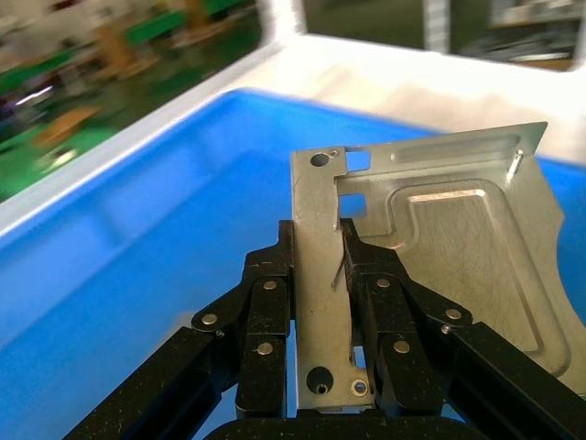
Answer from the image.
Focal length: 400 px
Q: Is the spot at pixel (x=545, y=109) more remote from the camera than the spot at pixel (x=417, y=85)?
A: No.
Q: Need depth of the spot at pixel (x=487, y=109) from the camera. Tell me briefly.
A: 20.5 inches, roughly.
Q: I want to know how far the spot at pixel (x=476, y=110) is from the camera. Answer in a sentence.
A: I'd estimate 20.6 inches.
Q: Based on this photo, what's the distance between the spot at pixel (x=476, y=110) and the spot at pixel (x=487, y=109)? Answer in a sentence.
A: It comes to 0.5 inches.
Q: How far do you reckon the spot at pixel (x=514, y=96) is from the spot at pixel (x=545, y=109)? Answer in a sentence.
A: I'd say 1.7 inches.
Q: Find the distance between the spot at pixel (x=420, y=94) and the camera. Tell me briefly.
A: 22.3 inches from the camera.
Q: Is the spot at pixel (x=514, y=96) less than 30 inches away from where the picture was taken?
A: Yes.
